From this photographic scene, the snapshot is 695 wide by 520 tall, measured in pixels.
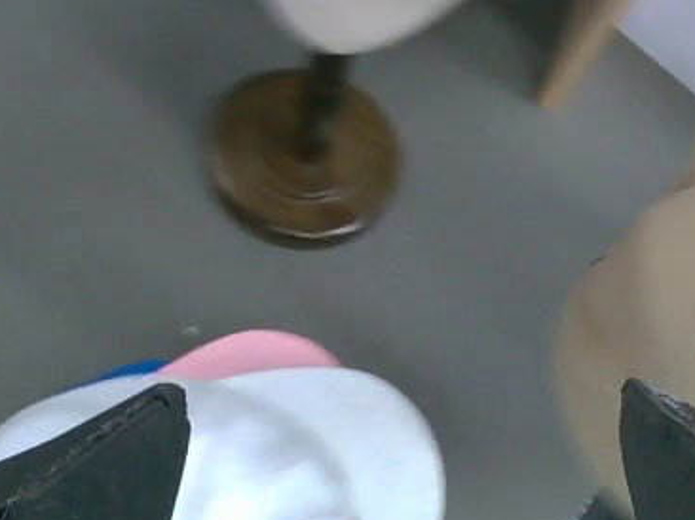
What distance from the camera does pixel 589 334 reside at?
0.255m

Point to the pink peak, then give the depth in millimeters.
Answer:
(244, 359), 416 millimeters

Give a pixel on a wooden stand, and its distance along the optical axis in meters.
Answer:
[306, 162], 0.578 meters

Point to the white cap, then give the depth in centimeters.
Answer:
(272,513), 27.6 centimeters

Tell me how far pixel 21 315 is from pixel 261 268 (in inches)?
6.58

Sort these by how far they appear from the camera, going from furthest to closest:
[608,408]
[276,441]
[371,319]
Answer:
1. [371,319]
2. [276,441]
3. [608,408]

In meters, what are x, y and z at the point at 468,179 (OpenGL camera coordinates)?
(0.104, 0.068, -0.634)

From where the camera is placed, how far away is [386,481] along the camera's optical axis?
39.5 cm

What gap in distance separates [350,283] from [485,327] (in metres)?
0.112

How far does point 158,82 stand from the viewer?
2.017ft

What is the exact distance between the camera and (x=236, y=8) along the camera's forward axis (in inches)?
25.99

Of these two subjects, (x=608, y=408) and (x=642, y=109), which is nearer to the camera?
(x=608, y=408)

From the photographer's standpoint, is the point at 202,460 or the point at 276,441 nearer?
the point at 202,460

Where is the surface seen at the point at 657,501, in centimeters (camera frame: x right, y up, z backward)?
(5.3, -4.1, -12.1)

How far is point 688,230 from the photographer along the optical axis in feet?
0.762

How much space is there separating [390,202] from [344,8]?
302mm

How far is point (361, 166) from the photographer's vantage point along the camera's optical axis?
0.591m

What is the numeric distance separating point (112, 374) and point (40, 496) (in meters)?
0.430

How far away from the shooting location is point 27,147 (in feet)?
1.869

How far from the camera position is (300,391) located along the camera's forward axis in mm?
389
